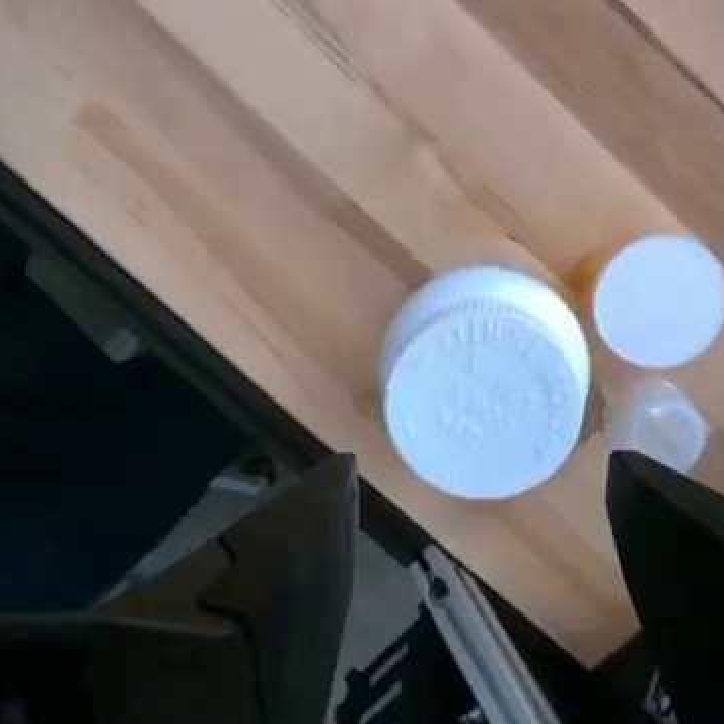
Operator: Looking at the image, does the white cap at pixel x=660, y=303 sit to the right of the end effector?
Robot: yes
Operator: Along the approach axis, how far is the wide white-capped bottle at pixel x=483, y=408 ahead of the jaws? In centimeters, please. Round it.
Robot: 6 centimeters
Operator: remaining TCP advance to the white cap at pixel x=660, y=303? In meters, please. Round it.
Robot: 0.12 meters
